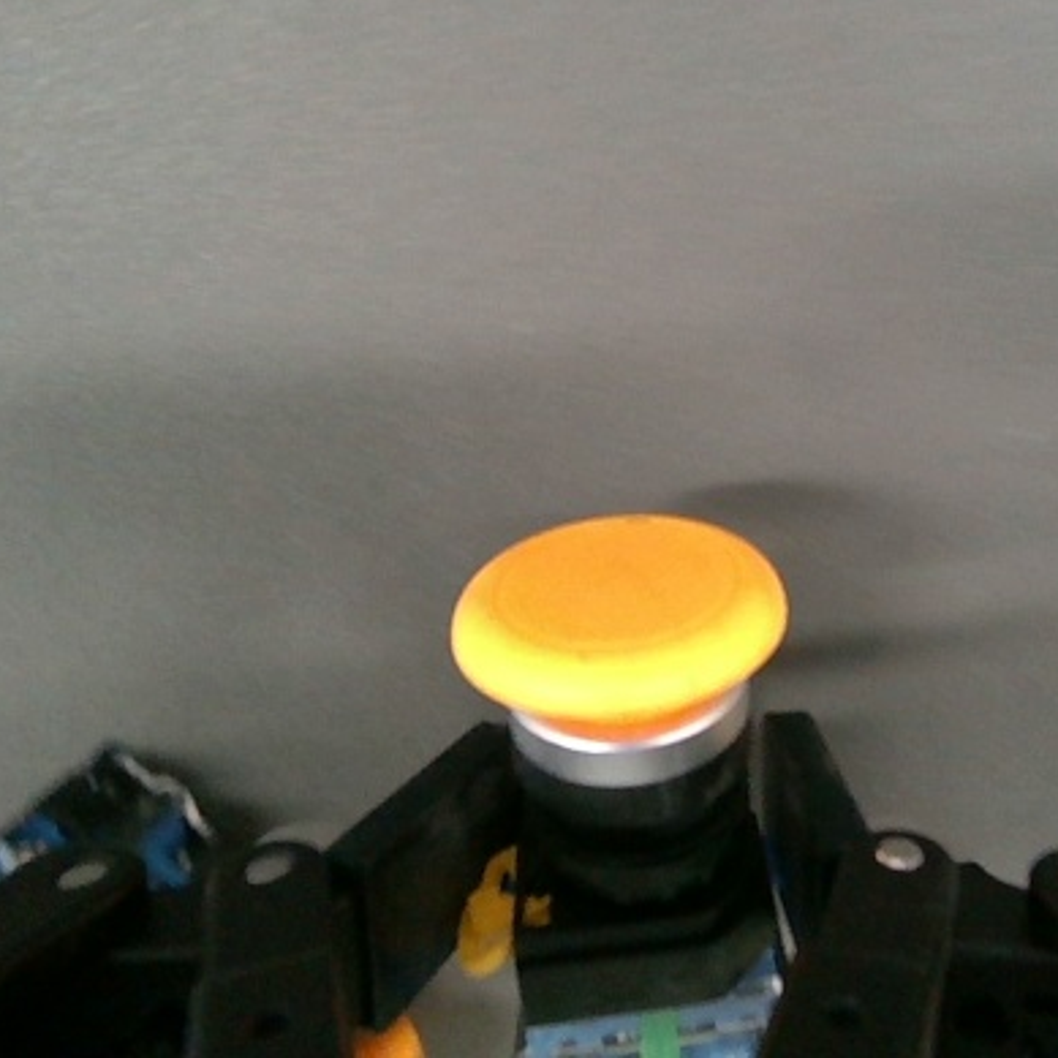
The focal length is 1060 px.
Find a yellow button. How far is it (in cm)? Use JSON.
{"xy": [621, 621], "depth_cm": 12.9}
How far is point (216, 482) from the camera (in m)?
0.170
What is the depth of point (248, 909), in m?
0.104
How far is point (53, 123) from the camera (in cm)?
15.7
